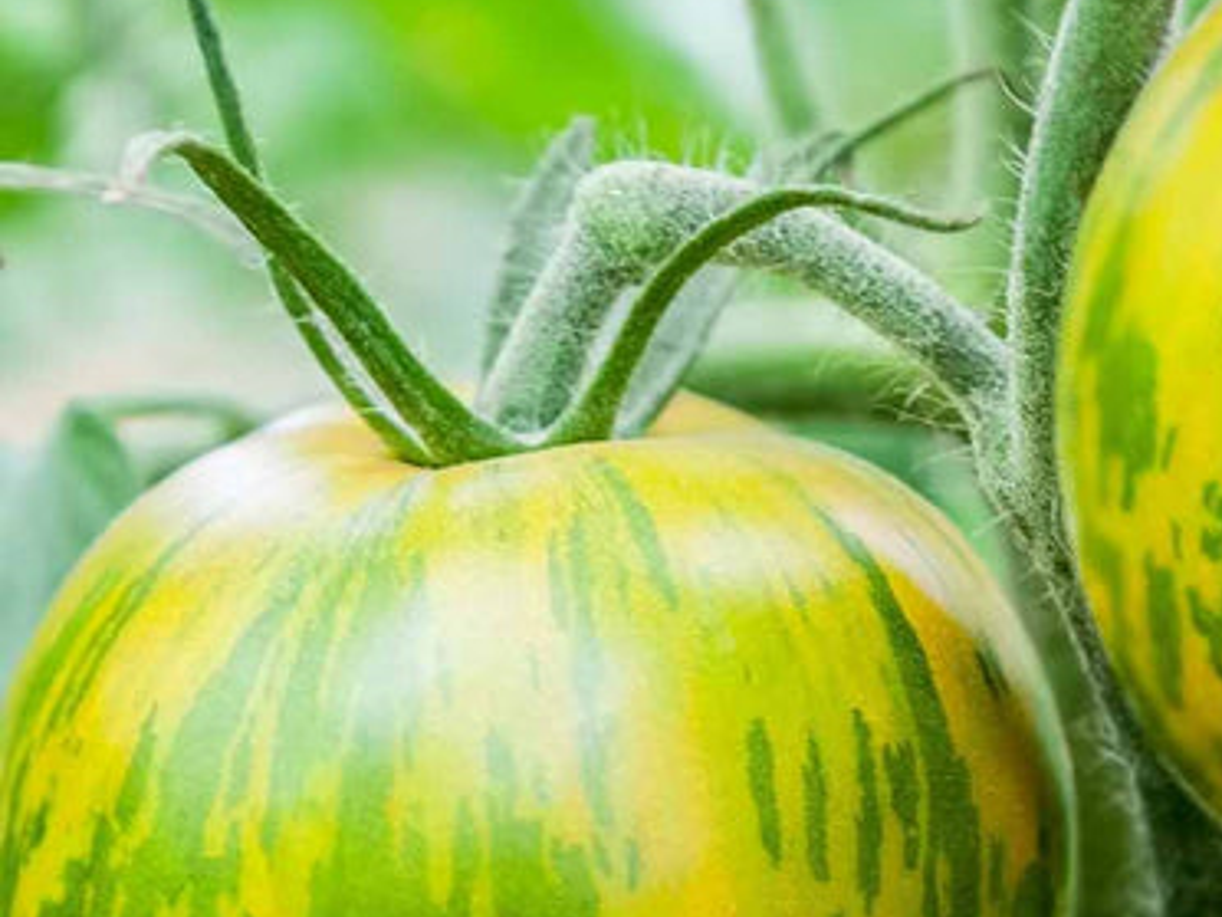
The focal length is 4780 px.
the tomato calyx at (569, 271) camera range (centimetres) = 26.4
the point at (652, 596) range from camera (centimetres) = 25.3
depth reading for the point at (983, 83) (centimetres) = 29.8
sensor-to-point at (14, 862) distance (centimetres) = 26.4
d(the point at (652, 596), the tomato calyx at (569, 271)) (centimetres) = 2.2
